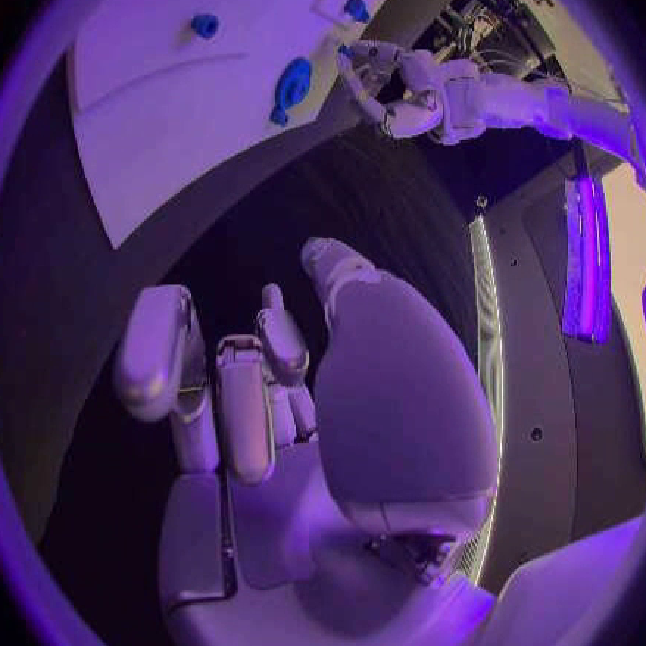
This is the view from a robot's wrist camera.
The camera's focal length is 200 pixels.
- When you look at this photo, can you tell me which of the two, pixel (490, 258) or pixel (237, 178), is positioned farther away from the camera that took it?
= pixel (490, 258)
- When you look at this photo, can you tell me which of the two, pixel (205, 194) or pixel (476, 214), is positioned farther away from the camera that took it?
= pixel (476, 214)
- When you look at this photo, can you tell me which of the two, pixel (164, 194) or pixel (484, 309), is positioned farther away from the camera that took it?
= pixel (484, 309)
